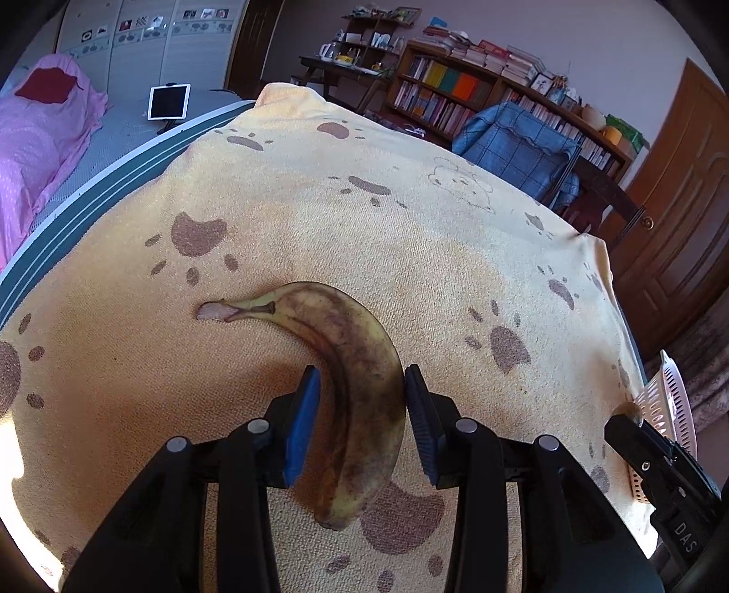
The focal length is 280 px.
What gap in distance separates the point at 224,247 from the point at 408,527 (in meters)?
0.187

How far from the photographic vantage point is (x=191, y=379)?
0.109m

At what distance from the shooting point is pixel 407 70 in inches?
59.22

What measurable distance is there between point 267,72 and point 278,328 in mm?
5351

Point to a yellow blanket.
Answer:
(410, 237)

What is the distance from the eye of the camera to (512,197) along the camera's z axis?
37.7 centimetres

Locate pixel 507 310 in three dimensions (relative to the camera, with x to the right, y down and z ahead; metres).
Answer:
(0.121, 0.008, 0.212)

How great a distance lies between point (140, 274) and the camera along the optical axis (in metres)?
0.127

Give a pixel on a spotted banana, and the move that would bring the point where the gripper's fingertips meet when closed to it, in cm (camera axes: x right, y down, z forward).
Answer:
(351,388), offset (-0.4, 0.2, -1.5)

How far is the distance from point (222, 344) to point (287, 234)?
3.43 inches

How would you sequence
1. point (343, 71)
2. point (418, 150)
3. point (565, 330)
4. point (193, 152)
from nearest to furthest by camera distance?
point (193, 152) < point (565, 330) < point (418, 150) < point (343, 71)

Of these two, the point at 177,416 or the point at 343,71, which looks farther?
the point at 343,71

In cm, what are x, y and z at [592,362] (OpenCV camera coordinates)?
(24.3, 6.5, 21.6)

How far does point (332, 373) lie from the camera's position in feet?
0.411

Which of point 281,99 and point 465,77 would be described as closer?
point 281,99

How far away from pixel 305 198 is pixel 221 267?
0.090 m

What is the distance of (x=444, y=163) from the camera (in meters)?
0.353

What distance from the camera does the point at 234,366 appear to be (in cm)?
12.1

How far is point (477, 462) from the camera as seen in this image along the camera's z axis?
6.1 cm
